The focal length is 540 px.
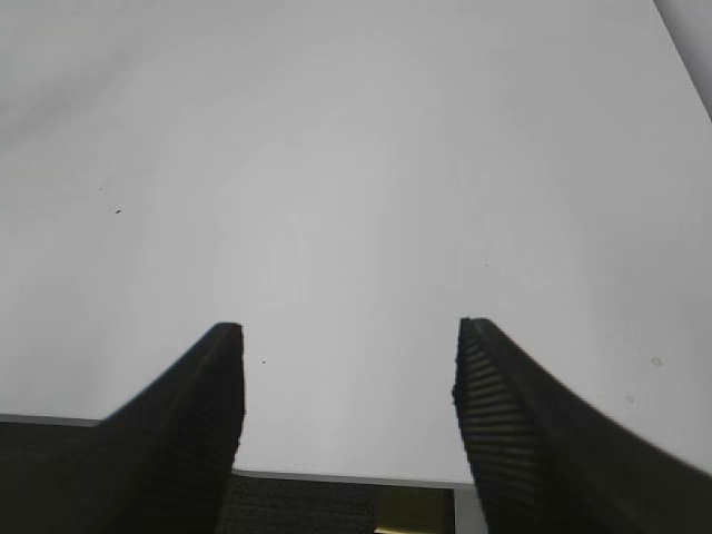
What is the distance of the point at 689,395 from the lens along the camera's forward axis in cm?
36.2

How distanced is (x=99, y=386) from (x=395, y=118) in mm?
332

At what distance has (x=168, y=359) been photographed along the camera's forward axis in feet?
1.191

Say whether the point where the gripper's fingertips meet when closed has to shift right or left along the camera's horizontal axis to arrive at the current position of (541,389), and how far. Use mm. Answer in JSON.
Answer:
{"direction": "right", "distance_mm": 30}

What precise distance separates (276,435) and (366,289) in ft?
0.393

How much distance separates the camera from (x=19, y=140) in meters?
0.469

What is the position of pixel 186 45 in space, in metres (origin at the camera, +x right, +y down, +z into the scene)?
(-0.176, -0.206, 0.562)

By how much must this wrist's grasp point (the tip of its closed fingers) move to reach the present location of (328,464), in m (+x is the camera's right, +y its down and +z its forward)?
(-0.017, 0.106, 0.210)

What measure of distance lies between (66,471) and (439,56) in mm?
563

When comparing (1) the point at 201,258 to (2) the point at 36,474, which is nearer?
(2) the point at 36,474

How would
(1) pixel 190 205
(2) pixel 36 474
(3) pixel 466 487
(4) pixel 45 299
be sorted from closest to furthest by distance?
(2) pixel 36 474 < (3) pixel 466 487 < (4) pixel 45 299 < (1) pixel 190 205

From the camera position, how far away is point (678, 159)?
1.602 ft

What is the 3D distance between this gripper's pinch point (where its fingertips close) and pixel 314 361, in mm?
254

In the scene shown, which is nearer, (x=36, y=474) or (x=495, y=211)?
(x=36, y=474)

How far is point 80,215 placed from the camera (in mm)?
427

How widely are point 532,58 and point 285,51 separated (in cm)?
25.5

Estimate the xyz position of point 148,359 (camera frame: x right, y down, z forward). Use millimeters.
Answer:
(-138, 75, 361)

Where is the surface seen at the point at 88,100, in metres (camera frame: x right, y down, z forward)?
(-0.247, -0.133, 0.504)

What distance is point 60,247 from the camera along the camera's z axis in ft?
1.335

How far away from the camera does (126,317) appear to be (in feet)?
1.239

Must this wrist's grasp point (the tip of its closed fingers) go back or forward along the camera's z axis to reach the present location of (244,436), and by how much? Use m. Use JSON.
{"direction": "forward", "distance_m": 0.217}

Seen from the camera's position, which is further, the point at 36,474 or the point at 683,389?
the point at 683,389

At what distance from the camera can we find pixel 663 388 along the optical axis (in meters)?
0.363

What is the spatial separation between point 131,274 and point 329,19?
36.0 centimetres

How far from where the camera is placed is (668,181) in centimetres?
47.2

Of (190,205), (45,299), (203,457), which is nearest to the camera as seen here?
(203,457)

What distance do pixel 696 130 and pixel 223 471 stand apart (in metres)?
0.552
